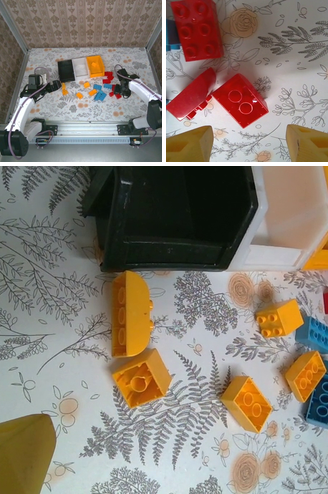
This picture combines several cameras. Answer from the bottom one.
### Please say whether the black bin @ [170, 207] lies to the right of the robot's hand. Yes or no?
no

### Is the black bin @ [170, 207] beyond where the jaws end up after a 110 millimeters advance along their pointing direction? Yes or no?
yes

